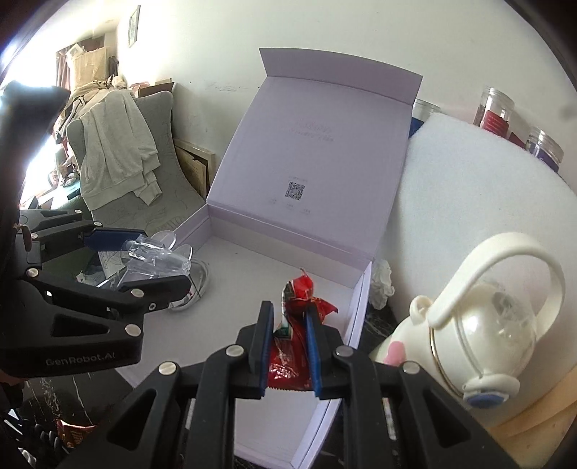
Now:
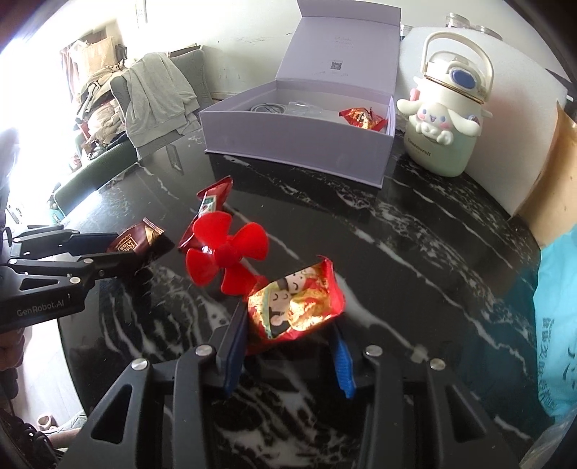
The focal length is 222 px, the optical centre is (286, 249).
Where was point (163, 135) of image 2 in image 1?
[119, 197]
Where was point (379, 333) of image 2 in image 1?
out of view
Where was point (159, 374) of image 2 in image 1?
on the gripper
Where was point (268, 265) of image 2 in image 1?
out of view
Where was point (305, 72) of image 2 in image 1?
[247, 197]
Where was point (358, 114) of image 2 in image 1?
hidden
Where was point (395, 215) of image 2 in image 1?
out of view
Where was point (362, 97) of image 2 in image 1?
[327, 255]
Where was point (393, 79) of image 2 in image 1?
[382, 226]
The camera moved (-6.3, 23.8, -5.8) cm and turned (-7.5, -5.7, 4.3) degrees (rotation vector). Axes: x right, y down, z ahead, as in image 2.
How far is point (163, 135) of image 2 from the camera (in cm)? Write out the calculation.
In image 1: (119, 197)
Lens distortion: too large to triangulate
Depth ≈ 72.4 cm
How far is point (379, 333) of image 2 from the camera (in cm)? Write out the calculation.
In image 1: out of view, so can't triangulate
Depth ≈ 12.3 cm
